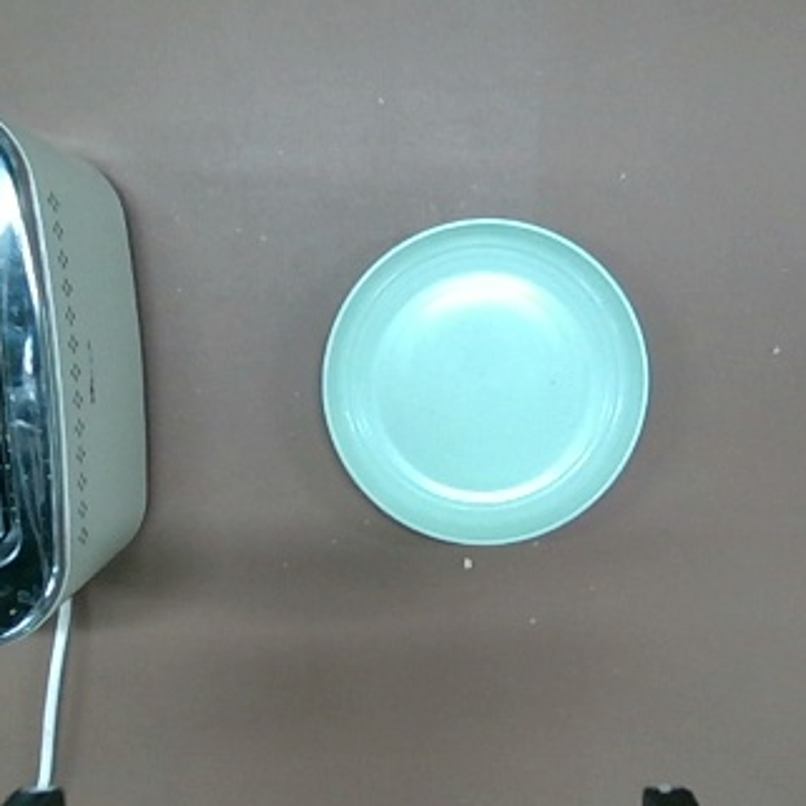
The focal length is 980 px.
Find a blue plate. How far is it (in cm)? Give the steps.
Pixel: (488, 352)
Endpoints: (322, 381), (646, 381)
Apparent size = 646 - 322 = 324 px
Real size: about 19.8 cm
Depth = focal length * real size / apparent size = 980 * 19.8 / 324 = 59.9 cm
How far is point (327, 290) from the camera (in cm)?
60.4
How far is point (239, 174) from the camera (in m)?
0.59
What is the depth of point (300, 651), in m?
0.63
